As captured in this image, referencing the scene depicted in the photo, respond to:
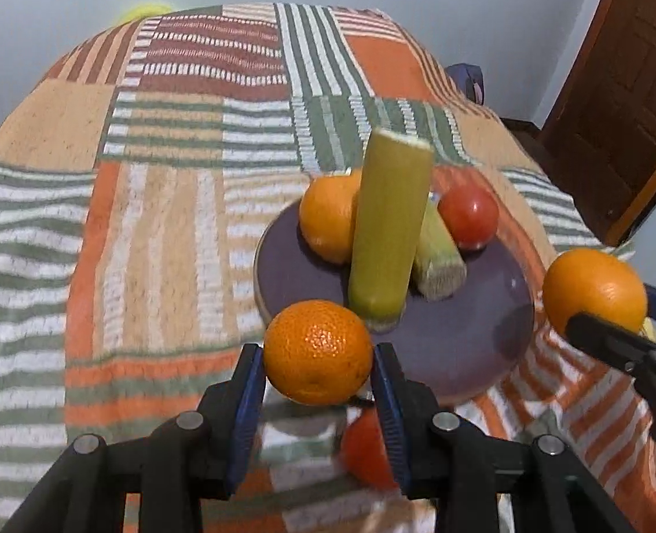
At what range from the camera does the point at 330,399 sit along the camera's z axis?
0.111 metres

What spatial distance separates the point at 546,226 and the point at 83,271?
0.417m

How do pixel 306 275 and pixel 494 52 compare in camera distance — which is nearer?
pixel 306 275

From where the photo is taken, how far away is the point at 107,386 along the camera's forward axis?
0.548 feet

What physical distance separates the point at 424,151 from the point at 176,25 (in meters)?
0.416

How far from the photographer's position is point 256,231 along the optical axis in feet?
0.838

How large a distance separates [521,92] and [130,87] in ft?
6.790

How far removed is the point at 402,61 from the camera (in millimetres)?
473

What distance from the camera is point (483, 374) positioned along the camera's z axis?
187 mm

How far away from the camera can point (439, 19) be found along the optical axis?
1.186 m

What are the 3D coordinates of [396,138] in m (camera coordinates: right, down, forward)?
(0.034, -0.063, 0.165)

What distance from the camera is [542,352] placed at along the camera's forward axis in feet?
0.750

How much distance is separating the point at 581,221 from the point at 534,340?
0.254 metres

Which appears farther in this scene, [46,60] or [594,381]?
[46,60]

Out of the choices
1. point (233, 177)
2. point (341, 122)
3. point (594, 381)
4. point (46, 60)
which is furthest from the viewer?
point (46, 60)

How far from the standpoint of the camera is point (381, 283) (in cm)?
19.9

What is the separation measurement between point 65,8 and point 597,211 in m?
2.573

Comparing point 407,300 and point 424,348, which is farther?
point 407,300

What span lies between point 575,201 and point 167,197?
2.162m

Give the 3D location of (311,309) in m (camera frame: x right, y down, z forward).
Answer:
(-0.006, 0.014, 0.117)

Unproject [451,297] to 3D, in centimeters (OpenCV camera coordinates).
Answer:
(8.7, 2.2, 23.9)

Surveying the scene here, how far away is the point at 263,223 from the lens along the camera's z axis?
0.861 feet

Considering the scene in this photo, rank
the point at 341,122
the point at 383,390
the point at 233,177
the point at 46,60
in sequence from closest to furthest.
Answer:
the point at 383,390 < the point at 233,177 < the point at 341,122 < the point at 46,60
